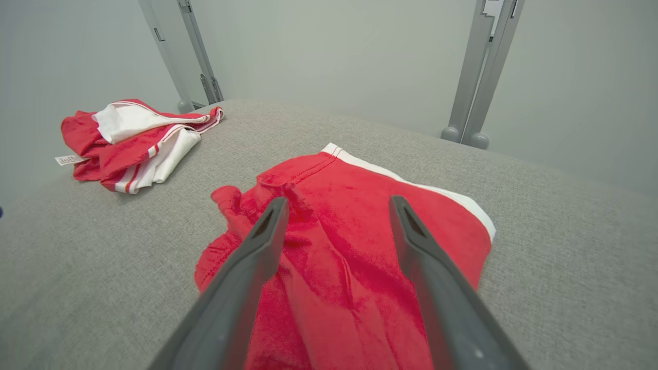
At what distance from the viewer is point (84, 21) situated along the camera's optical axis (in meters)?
0.58

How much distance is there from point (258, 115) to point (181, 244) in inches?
10.50

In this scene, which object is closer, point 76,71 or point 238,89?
point 76,71

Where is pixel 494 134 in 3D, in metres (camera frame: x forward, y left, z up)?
(0.553, -0.362, 0.109)

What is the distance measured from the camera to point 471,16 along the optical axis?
0.46 meters

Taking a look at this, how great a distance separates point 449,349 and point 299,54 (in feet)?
2.70

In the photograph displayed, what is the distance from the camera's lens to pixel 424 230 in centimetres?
8.8

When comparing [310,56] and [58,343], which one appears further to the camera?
[310,56]

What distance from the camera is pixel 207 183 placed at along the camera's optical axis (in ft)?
0.91

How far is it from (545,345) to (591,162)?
20.39 inches

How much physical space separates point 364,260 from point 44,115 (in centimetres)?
87.0

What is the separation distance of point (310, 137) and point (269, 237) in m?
0.27

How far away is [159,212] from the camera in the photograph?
25.1cm

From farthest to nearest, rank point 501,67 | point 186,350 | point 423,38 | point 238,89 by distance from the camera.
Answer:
point 238,89 → point 423,38 → point 501,67 → point 186,350

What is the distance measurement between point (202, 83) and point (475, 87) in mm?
1084

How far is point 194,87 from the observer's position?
1111 millimetres

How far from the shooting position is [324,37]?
26.47 inches

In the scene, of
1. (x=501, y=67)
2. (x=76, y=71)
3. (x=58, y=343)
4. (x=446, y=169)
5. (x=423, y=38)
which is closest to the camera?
(x=58, y=343)

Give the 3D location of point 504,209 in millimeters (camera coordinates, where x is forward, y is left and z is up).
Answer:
(219, -152, -22)

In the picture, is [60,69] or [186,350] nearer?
[186,350]

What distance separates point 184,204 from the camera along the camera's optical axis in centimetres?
25.6

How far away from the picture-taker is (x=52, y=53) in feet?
1.83

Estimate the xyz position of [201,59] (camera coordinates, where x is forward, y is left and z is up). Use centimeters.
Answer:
(104.2, 53.1, 51.9)
